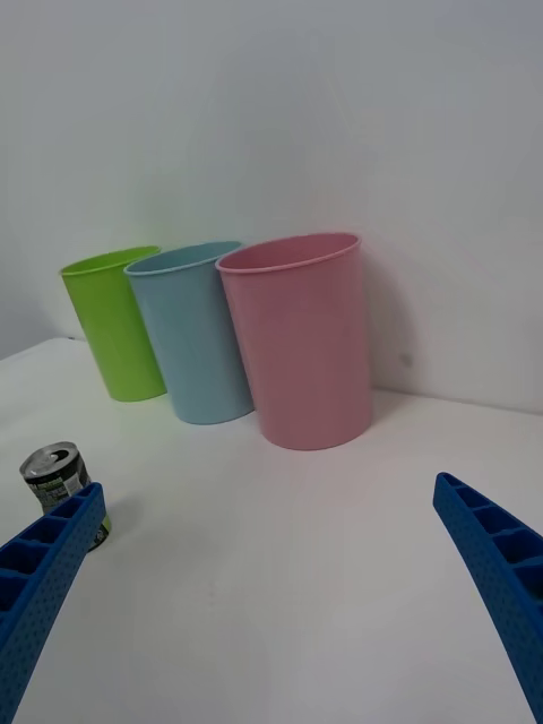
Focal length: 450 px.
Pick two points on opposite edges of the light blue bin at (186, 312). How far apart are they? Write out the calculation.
Real span ≈ 26.5 cm
Edge pixels: (181, 248), (216, 422)
Span in the image = sqrt((216 - 181)^2 + (422 - 248)^2) = 177 px
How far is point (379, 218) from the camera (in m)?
0.52
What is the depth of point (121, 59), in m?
0.64
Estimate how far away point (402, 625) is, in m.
0.32
